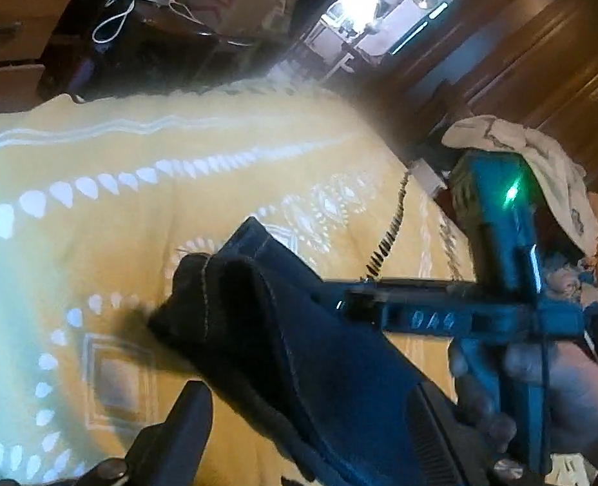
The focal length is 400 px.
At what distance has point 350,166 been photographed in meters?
0.64

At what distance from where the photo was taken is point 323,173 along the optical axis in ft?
1.62

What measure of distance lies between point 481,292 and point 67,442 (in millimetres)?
201

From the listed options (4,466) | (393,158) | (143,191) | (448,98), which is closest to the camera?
(4,466)

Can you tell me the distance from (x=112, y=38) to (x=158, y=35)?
0.14m

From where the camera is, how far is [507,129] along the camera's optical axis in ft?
5.53

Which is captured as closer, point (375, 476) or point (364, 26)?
point (375, 476)

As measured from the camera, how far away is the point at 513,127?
1715 mm

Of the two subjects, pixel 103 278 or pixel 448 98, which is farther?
pixel 448 98

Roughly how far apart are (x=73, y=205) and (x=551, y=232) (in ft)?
6.10

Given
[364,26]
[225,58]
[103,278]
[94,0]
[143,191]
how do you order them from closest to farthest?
[103,278], [143,191], [94,0], [225,58], [364,26]

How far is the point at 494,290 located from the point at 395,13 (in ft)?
9.68

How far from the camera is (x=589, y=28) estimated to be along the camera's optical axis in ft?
5.17

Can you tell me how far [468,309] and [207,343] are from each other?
0.411 feet

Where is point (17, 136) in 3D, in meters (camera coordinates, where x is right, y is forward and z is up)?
(-0.147, 0.167, 0.062)

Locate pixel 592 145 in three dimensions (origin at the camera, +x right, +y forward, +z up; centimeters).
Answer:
(164.9, 177.7, 62.0)

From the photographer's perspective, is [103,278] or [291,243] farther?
[291,243]

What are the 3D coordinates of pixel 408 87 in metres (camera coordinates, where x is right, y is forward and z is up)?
(0.570, 1.965, 0.839)

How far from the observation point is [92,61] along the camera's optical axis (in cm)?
94.8

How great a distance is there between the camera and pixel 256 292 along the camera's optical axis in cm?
16.0

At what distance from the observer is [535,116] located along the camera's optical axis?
183.3cm

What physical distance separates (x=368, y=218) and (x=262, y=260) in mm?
306

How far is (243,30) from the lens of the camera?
1.41 m
